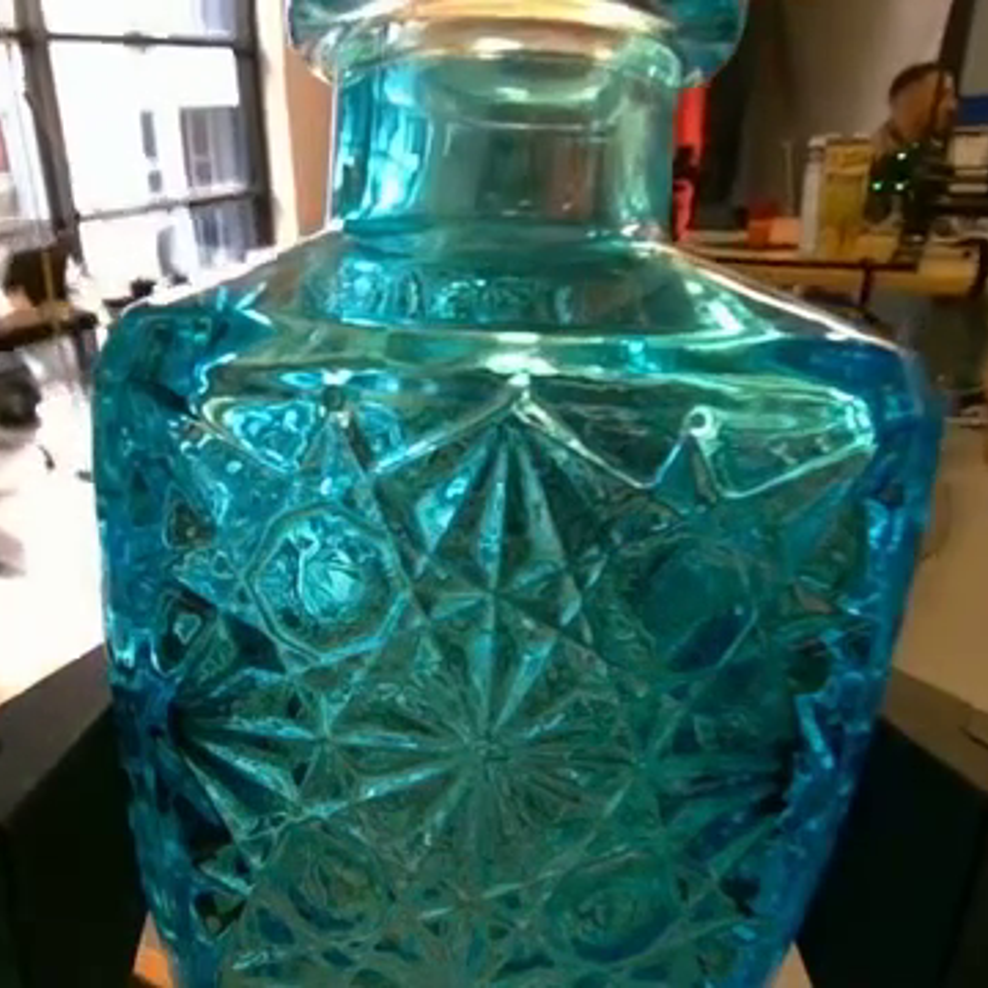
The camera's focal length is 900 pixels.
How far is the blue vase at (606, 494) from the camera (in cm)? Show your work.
Actual size: about 6.6 cm
Endpoints: (100, 494), (926, 494)
Size in the image = 926 - 100 = 826 px
Distance = focal length * actual size / size in the image = 900 * 6.6 / 826 = 7.2 cm
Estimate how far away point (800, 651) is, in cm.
6.9
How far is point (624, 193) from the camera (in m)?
0.078
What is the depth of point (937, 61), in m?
3.542
